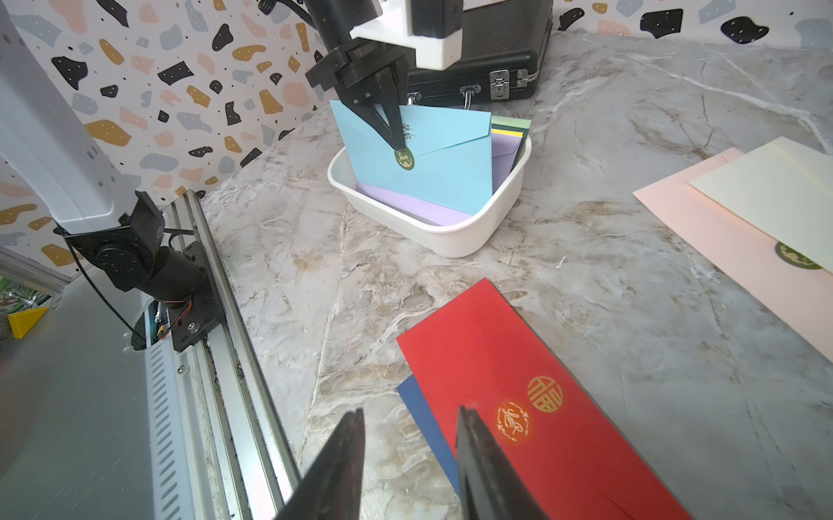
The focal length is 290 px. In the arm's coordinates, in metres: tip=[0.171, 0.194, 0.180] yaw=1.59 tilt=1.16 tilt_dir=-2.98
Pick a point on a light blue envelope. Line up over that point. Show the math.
Light blue envelope: at (441, 166)
Where the gripper would land: (478, 471)
Offset right in the picture ≈ 0.005 m (measured in the arm's xy plane; from this camera angle, the point appears left of the landing spot)
Offset up in the picture ≈ 0.250 m
Picture right, in the arm's axes = (cos(yaw), sin(yaw)) = (cos(1.59), sin(1.59)) = (-0.019, 1.000)
Picture up, in the arm's axes = (-sin(yaw), cos(yaw)) = (-1.000, -0.019)
Move = offset right * picture right + offset up * picture up = 0.005 * (-0.019, 1.000) + 0.250 * (-1.000, -0.019) = (-0.250, 0.000) m
Goal = tip + move = (0.171, 0.194) + (-0.250, 0.000) = (-0.079, 0.194) m
Distance to move = sqrt((-0.250)^2 + 0.000^2) = 0.250 m
Lined up already (within 0.02 m)? 0.250 >= 0.02, so no
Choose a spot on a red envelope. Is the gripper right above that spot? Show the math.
Red envelope: at (540, 405)
Where the gripper would land: (478, 471)
Offset right in the picture ≈ 0.055 m
Offset up in the picture ≈ 0.038 m
Picture right, in the arm's axes = (cos(yaw), sin(yaw)) = (cos(1.59), sin(1.59)) = (-0.019, 1.000)
Picture up, in the arm's axes = (-sin(yaw), cos(yaw)) = (-1.000, -0.019)
Move = offset right * picture right + offset up * picture up = 0.055 * (-0.019, 1.000) + 0.038 * (-1.000, -0.019) = (-0.039, 0.054) m
Goal = tip + move = (0.171, 0.194) + (-0.039, 0.054) = (0.132, 0.248) m
Distance to move = sqrt((-0.039)^2 + 0.054^2) = 0.067 m
Lined up (within 0.02 m)? 0.067 >= 0.02, so no
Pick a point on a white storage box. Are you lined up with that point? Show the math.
White storage box: at (433, 238)
Where the gripper would land: (478, 471)
Offset right in the picture ≈ -0.015 m
Offset up in the picture ≈ 0.179 m
Picture right, in the arm's axes = (cos(yaw), sin(yaw)) = (cos(1.59), sin(1.59)) = (-0.019, 1.000)
Picture up, in the arm's axes = (-sin(yaw), cos(yaw)) = (-1.000, -0.019)
Move = offset right * picture right + offset up * picture up = -0.015 * (-0.019, 1.000) + 0.179 * (-1.000, -0.019) = (-0.179, -0.018) m
Goal = tip + move = (0.171, 0.194) + (-0.179, -0.018) = (-0.008, 0.176) m
Distance to move = sqrt((-0.179)^2 + (-0.018)^2) = 0.180 m
Lined up (within 0.02 m)? 0.180 >= 0.02, so no
